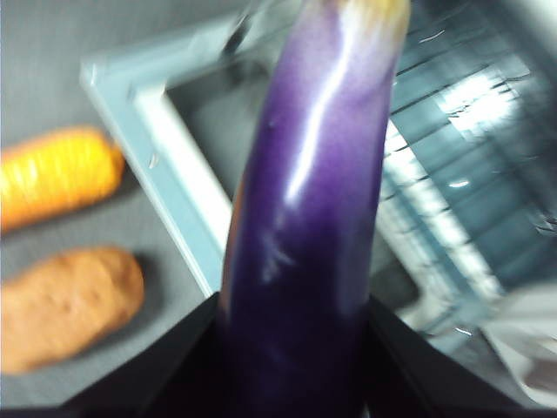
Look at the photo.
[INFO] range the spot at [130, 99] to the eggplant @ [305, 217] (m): 0.282
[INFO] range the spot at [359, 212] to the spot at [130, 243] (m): 0.235
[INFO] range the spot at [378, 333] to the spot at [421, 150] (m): 0.219
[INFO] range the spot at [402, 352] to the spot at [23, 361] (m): 0.207
